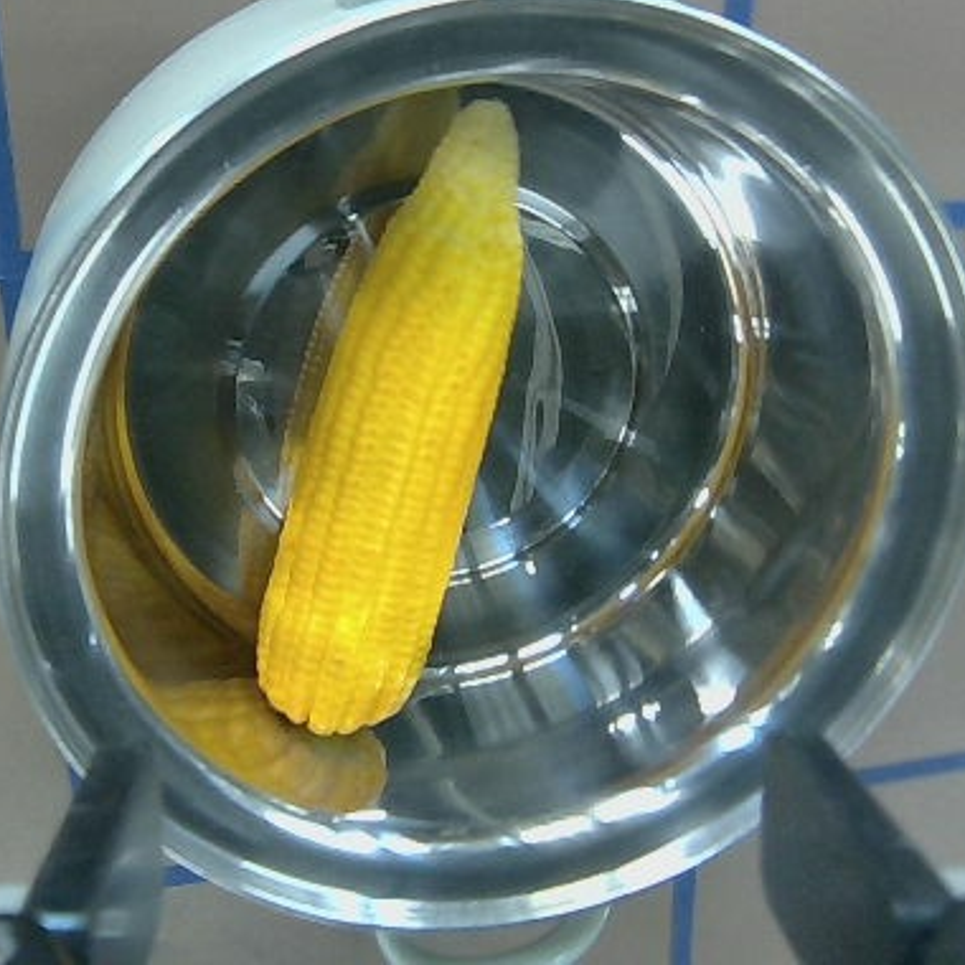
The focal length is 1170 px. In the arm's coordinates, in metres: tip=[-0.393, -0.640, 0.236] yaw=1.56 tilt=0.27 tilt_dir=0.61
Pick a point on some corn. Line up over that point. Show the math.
Corn: at (387, 468)
Where the gripper would land: (302, 353)
Gap right in the picture ≈ 0.017 m
Gap up in the picture ≈ -0.018 m
Picture right, in the arm's axes = (cos(yaw), sin(yaw)) = (cos(1.56), sin(1.56)) = (0.011, 1.000)
Picture up, in the arm's axes = (-sin(yaw), cos(yaw)) = (-1.000, 0.011)
Move = gap right × picture right + gap up × picture up = 0.017 × (0.011, 1.000) + (-0.018) × (-1.000, 0.011) = (0.018, 0.017) m
New position = tip + move = (-0.393, -0.640) + (0.018, 0.017) = (-0.375, -0.623) m
Length of the move = √(0.018² + 0.017²) = 0.025 m
Already lined up (within 0.02 m)? 0.025 ≥ 0.02, so no
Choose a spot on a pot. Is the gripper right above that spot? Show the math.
Pot: at (714, 552)
Where the gripper would land: (302, 353)
Gap right in the picture ≈ 0.117 m
Gap up in the picture ≈ -0.057 m
Picture right, in the arm's axes = (cos(yaw), sin(yaw)) = (cos(1.56), sin(1.56)) = (0.011, 1.000)
Picture up, in the arm's axes = (-sin(yaw), cos(yaw)) = (-1.000, 0.011)
Move = gap right × picture right + gap up × picture up = 0.117 × (0.011, 1.000) + (-0.057) × (-1.000, 0.011) = (0.058, 0.116) m
New position = tip + move = (-0.393, -0.640) + (0.058, 0.116) = (-0.335, -0.524) m
Length of the move = √(0.058² + 0.116²) = 0.130 m
Lined up (within 0.02 m)? 0.130 ≥ 0.02, so no
